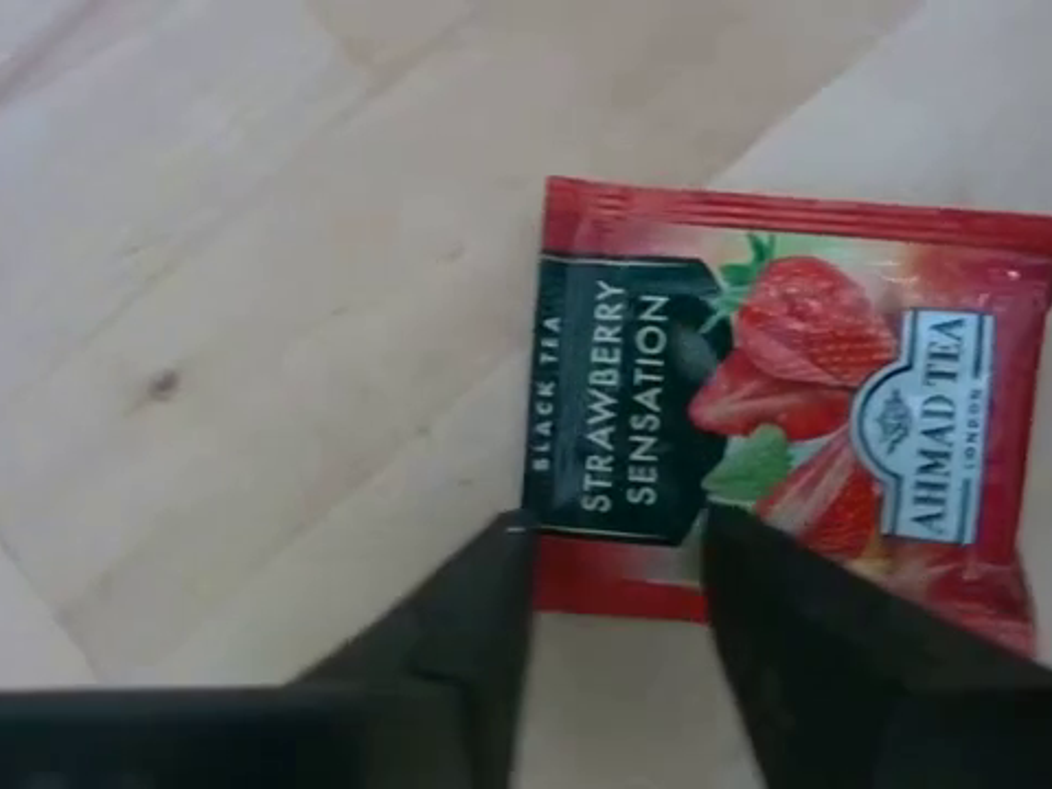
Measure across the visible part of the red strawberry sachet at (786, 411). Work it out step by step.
Real size ≈ 5.6 cm
Opposite edges: (533, 389), (1027, 433)
Size in pixels = √((1027 − 533)² + (433 − 389)²) = 496 px
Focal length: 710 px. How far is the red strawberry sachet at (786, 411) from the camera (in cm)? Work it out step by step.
Depth = focal length × real size / size in pixels = 710 × 5.6 / 496 = 8.0 cm
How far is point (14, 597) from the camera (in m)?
0.096
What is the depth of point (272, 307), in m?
0.093
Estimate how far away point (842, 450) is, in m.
0.079
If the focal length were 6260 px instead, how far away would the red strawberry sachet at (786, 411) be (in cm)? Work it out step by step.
Depth = focal length × real size / size in pixels = 6260 × 5.6 / 496 = 70.7 cm
